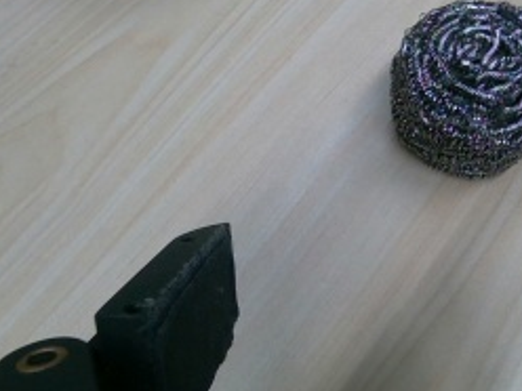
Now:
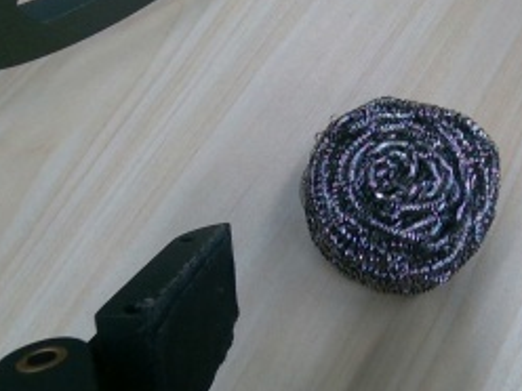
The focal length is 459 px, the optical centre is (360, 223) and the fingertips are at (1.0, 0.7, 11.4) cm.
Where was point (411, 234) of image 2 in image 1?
[491, 96]
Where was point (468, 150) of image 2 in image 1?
out of view
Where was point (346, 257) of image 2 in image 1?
[431, 117]
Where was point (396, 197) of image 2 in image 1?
[480, 66]
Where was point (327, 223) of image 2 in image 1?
[415, 88]
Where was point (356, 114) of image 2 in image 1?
[446, 8]
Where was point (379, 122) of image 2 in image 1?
[467, 12]
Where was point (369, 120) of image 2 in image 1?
[458, 10]
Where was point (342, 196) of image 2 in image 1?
[431, 65]
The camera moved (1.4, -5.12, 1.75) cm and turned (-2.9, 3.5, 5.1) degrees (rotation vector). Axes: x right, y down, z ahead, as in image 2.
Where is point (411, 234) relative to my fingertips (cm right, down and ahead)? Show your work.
Match in image 1: (491, 96)
Lens distortion: small
Corrected for the turn = (491, 96) rotated by (2.9, -3.5, -5.1) degrees = (450, 63)
Disparity in y = 63 - 234 = -171 px
Pixels from centre = 63 - 223 = -160 px
Depth = (focal length · move down - pixels from centre · move ahead) / disparity = (459 · (-5.12) - (-160) · 1.75) / (-171) = (-2350.08 - (-280)) / (-171) = -2070.08 / (-171) = 12.1 cm
Right of the camera = (x - centre x) · depth / focal length = (411 - 360) · 12.1 / 459 = 1.3 cm
Down from the camera = (y - centre y) · depth / focal length = (234 - 223) · 12.1 / 459 = 0.3 cm
From the fingertips = (right, down, depth) - fingertips = (1.3, 0.3, 12.1) - (1.0, 0.7, 11.4) = (0.3, -0.4, 0.7) cm
Between the fingers? maybe
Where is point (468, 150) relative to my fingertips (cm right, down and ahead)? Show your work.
Match in image 1: out of view, so can't triangulate
Estimated depth ≈ 12.9 cm
Right of the camera = (x - centre x) · depth / focal length = (468 - 360) · 12.9 / 459 = 3.0 cm
Down from the camera = (y - centre y) · depth / focal length = (150 - 223) · 12.9 / 459 = -2.1 cm
From the fingertips = (right, down, depth) - fingertips = (3.0, -2.1, 12.9) - (1.0, 0.7, 11.4) = (2.0, -2.8, 1.5) cm
Between the fingers? no
